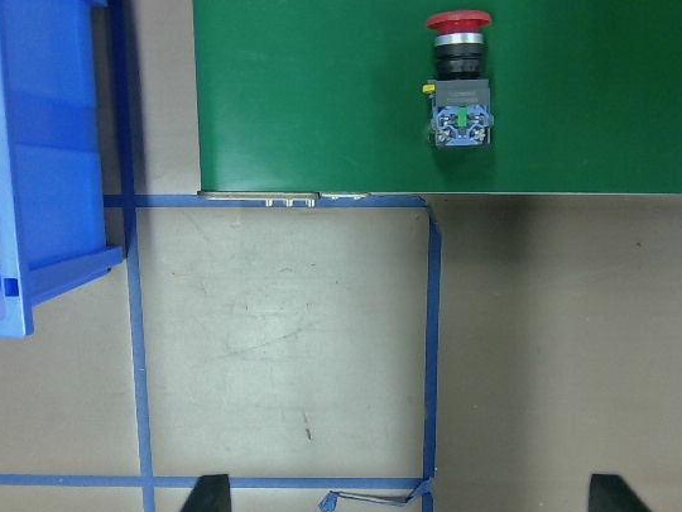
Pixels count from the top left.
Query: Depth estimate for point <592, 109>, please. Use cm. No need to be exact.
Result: 38 centimeters
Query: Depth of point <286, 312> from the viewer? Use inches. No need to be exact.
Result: 19 inches
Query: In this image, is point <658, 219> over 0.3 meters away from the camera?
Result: yes
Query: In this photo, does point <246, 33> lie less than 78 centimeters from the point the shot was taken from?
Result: yes
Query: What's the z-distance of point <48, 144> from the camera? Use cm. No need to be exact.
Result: 40 centimeters
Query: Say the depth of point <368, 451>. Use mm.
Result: 501 millimeters
